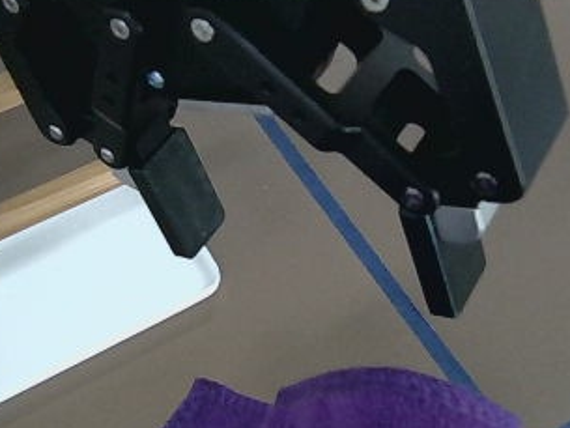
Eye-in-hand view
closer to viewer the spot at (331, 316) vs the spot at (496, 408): the spot at (496, 408)
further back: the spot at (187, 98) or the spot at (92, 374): the spot at (92, 374)
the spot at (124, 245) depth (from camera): 48.8 cm
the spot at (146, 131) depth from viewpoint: 21.6 cm
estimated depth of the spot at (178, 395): 43.8 cm
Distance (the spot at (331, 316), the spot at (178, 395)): 9.2 cm
